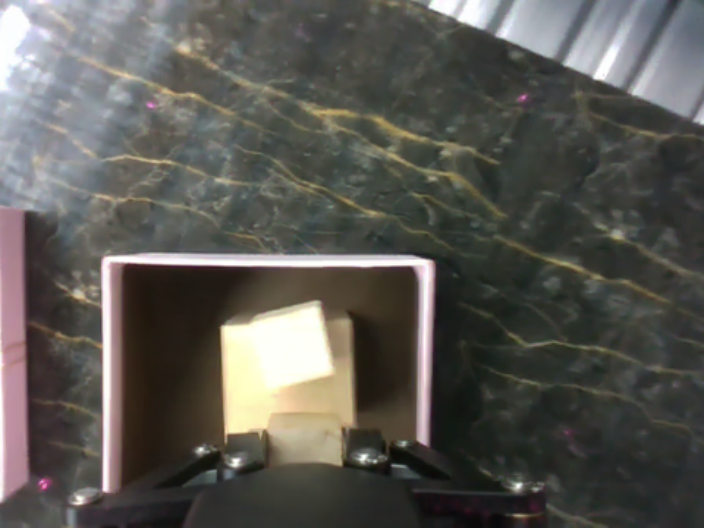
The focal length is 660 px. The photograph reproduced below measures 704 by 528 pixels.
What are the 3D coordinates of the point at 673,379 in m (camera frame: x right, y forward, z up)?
(0.174, 0.372, -0.062)

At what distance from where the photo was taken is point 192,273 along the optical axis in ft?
1.176

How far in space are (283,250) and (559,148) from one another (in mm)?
159

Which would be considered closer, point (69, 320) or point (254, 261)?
point (254, 261)

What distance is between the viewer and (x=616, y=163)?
366mm

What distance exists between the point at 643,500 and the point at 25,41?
1.380 ft

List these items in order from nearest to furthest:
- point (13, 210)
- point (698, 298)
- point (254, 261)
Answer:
point (254, 261) → point (13, 210) → point (698, 298)

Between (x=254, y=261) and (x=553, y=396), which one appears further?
(x=553, y=396)

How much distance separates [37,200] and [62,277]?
0.045 m

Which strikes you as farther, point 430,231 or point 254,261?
point 430,231

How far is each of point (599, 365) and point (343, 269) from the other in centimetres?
14.8

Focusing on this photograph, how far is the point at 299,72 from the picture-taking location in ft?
1.177

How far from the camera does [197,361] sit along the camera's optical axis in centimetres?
36.1

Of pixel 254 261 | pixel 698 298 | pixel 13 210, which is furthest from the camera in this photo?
pixel 698 298

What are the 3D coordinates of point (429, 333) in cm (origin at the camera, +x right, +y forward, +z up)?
(3.4, 29.8, -3.1)

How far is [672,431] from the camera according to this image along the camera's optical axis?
37.3cm

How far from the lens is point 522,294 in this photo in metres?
0.368

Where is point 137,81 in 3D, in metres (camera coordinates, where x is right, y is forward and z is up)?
(-0.117, 0.356, 0.100)

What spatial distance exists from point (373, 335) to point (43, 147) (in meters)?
0.209

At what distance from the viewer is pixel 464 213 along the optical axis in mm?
365

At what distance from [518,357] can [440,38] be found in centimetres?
17.8

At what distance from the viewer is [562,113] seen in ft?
1.193

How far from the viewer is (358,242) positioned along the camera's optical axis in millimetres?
364
